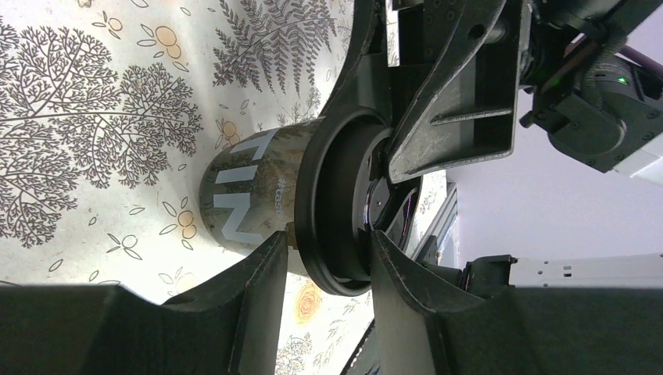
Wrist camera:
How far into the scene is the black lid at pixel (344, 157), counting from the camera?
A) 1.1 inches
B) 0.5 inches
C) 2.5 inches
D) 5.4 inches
D) 5.4 inches
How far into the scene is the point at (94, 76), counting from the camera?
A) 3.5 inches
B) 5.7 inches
B) 5.7 inches
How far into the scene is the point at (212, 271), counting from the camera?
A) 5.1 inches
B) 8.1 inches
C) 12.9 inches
B) 8.1 inches
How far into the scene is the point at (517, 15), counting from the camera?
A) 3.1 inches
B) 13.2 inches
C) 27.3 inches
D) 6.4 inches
D) 6.4 inches
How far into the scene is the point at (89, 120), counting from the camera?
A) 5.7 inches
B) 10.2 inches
A) 5.7 inches
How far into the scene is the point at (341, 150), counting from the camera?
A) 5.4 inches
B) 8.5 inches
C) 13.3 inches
A) 5.4 inches
